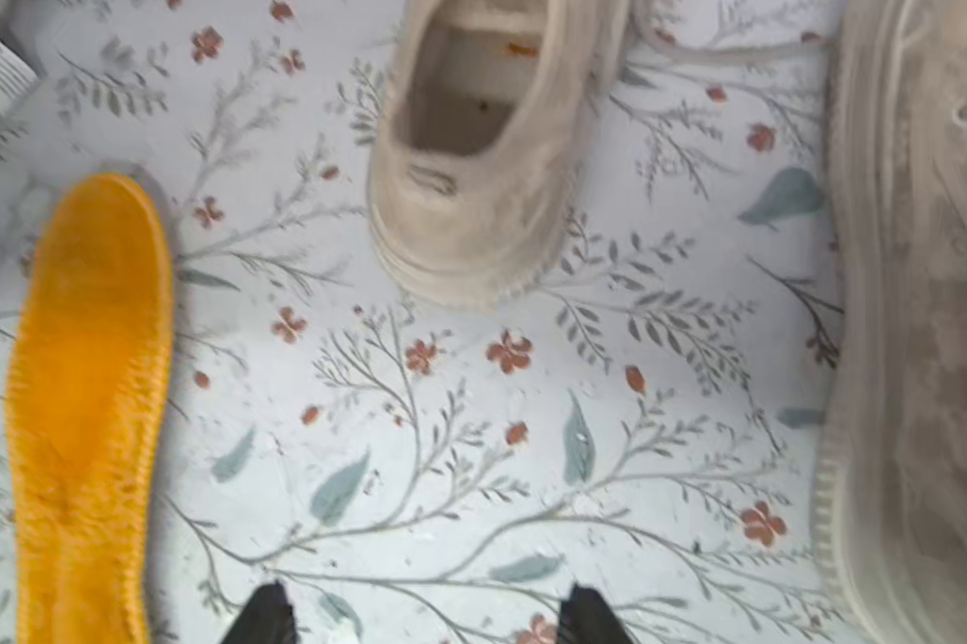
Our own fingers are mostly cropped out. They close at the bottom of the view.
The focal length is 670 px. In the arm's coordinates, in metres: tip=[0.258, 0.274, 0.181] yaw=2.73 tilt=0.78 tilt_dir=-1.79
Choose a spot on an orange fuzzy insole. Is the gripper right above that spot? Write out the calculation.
Orange fuzzy insole: pixel (98, 316)
Where the gripper would land: (509, 531)
Offset right in the picture: about -0.171 m
Offset up in the picture: about 0.077 m
Picture right, in the arm's axes = (cos(yaw), sin(yaw)) = (cos(2.73), sin(2.73)) = (-0.916, 0.400)
Picture up, in the arm's axes = (-sin(yaw), cos(yaw)) = (-0.400, -0.916)
Move = offset right * picture right + offset up * picture up = -0.171 * (-0.916, 0.400) + 0.077 * (-0.400, -0.916) = (0.126, -0.139) m
New position = tip + move = (0.258, 0.274) + (0.126, -0.139) = (0.384, 0.135) m
Length of the move = sqrt(0.126^2 + (-0.139)^2) = 0.188 m
Lined up (within 0.02 m)? 0.188 >= 0.02, so no
